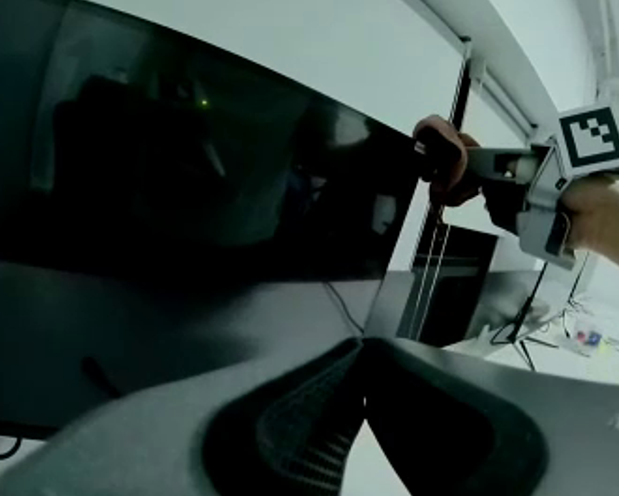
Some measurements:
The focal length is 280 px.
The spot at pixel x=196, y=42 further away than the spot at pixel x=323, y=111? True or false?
false

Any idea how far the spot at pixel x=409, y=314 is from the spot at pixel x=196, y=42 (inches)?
44.2

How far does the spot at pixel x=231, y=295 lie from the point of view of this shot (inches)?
9.6

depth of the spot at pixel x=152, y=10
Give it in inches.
14.4

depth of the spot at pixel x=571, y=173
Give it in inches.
6.9

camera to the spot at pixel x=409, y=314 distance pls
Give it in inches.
42.9

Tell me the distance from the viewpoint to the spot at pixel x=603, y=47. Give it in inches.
43.7

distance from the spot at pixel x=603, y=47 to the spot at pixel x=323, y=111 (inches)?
108.2

